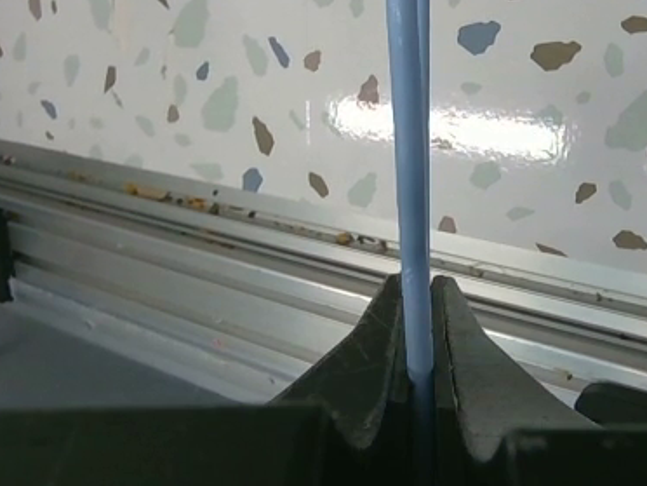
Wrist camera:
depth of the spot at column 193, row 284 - 16.2 inches
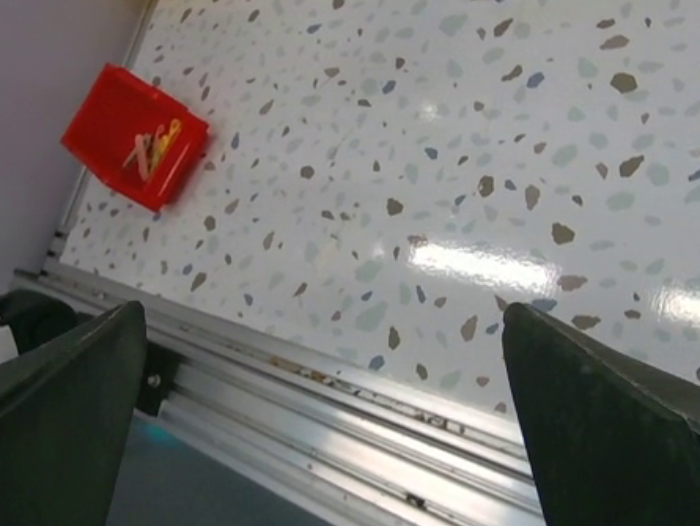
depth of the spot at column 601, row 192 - 18.3 inches
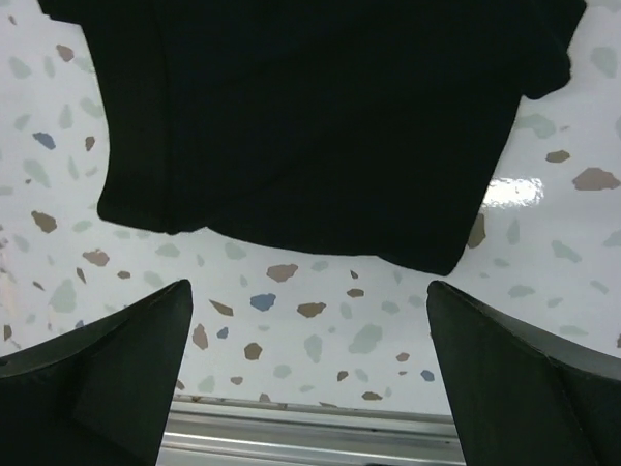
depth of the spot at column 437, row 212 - 8.7 inches
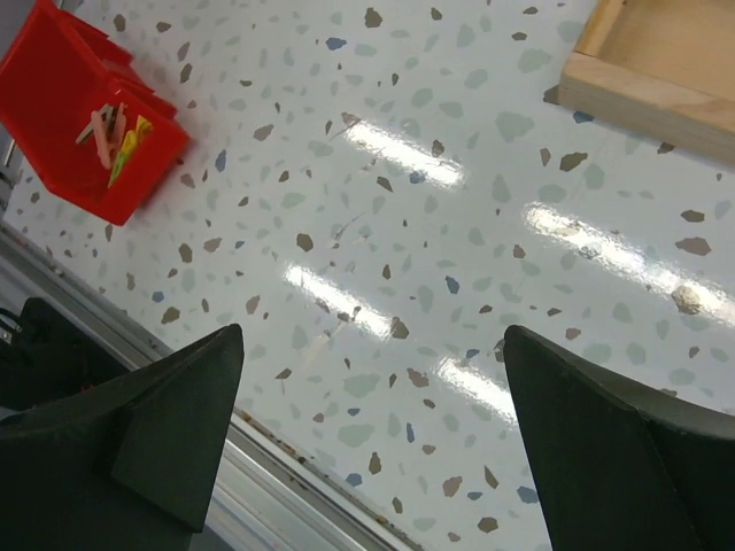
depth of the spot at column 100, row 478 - 2.9 inches
